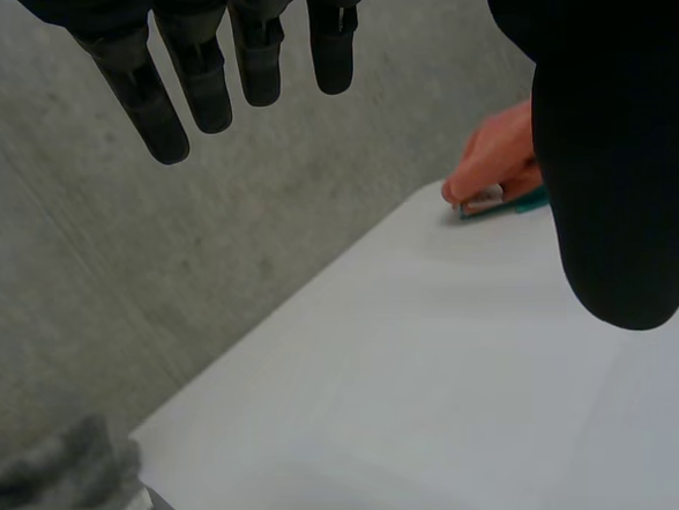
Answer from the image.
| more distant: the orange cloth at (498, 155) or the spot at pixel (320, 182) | The spot at pixel (320, 182). |
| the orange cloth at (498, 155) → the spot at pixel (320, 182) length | 35cm. |
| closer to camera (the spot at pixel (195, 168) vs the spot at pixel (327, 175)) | The spot at pixel (195, 168). |
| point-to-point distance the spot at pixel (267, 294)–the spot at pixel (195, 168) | 23cm. |
